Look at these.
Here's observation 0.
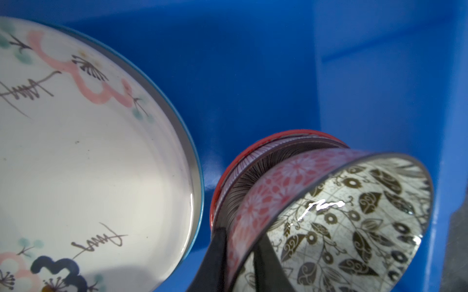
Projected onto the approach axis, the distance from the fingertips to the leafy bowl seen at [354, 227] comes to 1.7 cm.
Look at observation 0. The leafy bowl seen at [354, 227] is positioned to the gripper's right.
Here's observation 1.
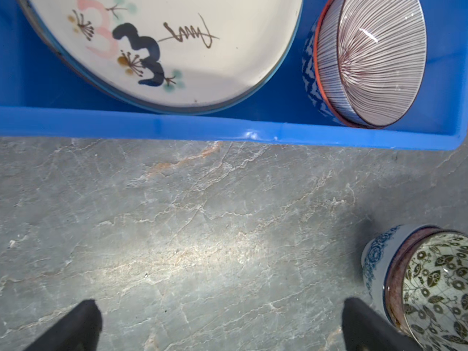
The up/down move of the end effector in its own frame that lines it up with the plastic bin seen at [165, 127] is 5.0 cm up.
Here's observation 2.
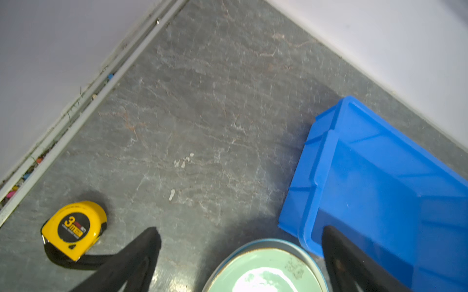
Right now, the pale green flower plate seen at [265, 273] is 22.6 cm from the gripper tips.
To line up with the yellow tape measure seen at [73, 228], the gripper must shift left.
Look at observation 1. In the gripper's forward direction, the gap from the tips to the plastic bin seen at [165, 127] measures 6.6 cm.
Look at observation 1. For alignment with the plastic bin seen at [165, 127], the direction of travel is left.
